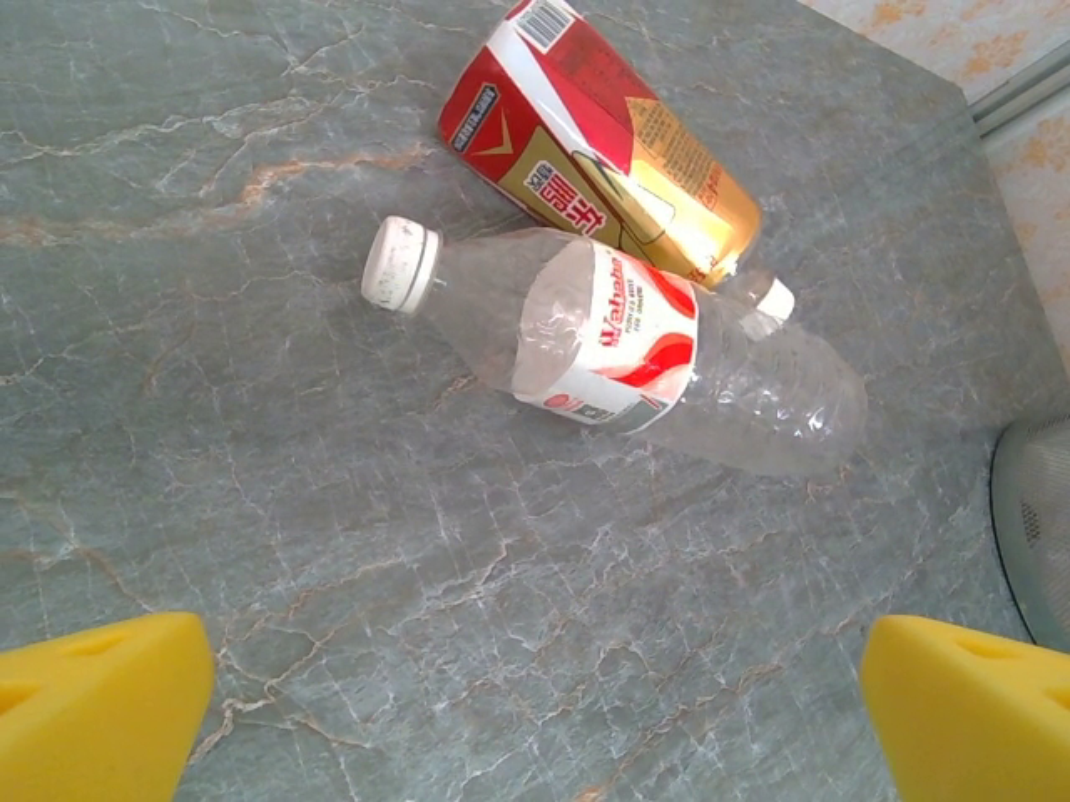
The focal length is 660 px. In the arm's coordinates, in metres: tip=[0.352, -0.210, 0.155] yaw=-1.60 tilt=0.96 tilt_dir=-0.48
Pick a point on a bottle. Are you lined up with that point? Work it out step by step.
Bottle: at (607, 341)
Where the gripper would land if lowered vertically: (305, 655)
Gap right in the image ≈ 0.078 m
Gap up in the image ≈ 0.104 m
Image right, in the arm's axes = (cos(yaw), sin(yaw)) = (cos(-1.60), sin(-1.60)) = (-0.029, -1.000)
Image up, in the arm's axes = (-sin(yaw), cos(yaw)) = (1.000, -0.029)
Move = gap right × image right + gap up × image up = 0.078 × (-0.029, -1.000) + 0.104 × (1.000, -0.029) = (0.102, -0.081) m
New position = tip + move = (0.352, -0.210) + (0.102, -0.081) = (0.454, -0.291) m
Distance to move = √(0.102² + (-0.081)²) = 0.130 m
Lined up (within 0.02 m)? 0.130 ≥ 0.02, so no
